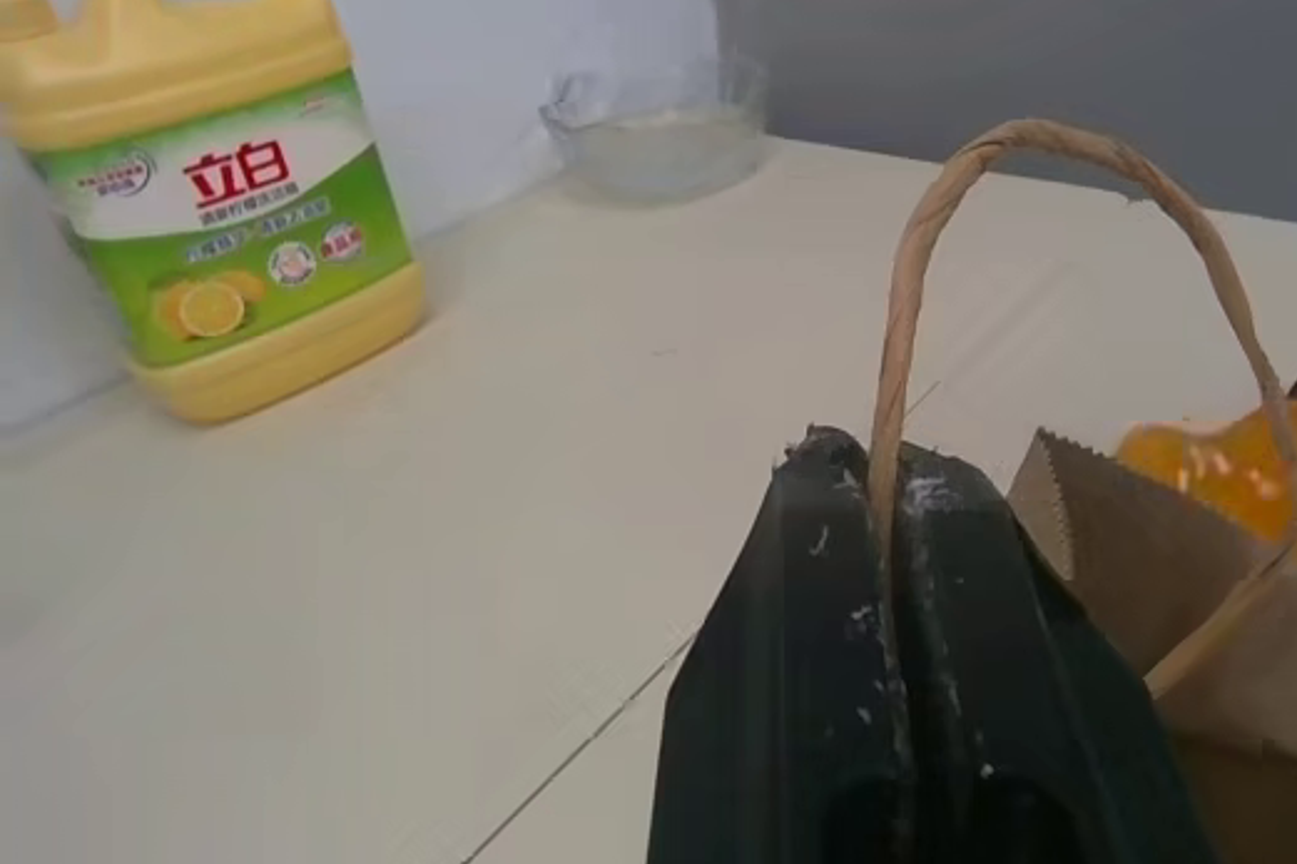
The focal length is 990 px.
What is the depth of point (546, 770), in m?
0.31
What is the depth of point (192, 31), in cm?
44.6
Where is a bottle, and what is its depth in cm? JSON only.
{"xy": [195, 130], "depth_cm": 44.9}
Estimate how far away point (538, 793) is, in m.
0.31
